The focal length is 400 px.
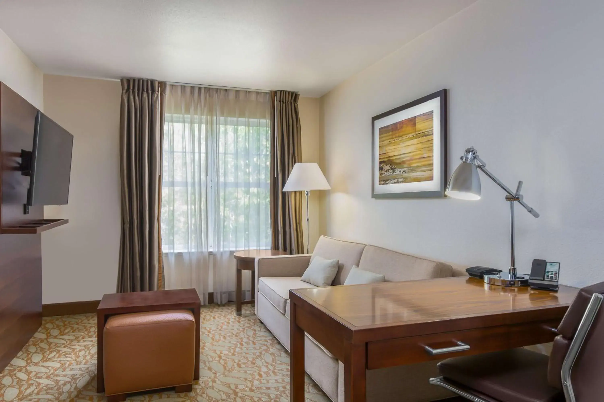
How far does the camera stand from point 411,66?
10.5ft

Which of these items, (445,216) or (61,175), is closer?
(445,216)

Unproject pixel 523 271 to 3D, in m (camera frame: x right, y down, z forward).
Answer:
(1.23, 0.39, 2.22)

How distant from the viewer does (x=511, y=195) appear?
202 cm

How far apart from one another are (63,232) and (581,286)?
4401 millimetres

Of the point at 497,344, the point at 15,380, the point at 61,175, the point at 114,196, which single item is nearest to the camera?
the point at 497,344

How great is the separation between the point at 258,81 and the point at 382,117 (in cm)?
156

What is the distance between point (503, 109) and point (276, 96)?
2.89 meters

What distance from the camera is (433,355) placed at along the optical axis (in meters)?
1.34

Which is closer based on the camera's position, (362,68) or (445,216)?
(445,216)

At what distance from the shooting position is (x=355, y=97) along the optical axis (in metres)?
4.10

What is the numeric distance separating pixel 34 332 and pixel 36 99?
7.12 feet

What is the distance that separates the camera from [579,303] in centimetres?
118

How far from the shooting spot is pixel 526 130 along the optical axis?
222 centimetres

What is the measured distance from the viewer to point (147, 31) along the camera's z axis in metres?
3.02

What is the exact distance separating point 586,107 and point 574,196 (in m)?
0.43

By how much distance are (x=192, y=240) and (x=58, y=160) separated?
5.35 ft

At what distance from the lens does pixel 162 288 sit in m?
4.32

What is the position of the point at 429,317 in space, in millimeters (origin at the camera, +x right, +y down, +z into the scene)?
(440, 404, 1377)

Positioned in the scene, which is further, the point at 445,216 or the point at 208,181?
the point at 208,181

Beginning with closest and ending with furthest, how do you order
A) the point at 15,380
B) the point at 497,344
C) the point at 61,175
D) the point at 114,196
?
the point at 497,344, the point at 15,380, the point at 61,175, the point at 114,196

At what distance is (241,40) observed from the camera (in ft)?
10.4

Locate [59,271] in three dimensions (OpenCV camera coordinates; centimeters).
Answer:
(-249, 73, 411)
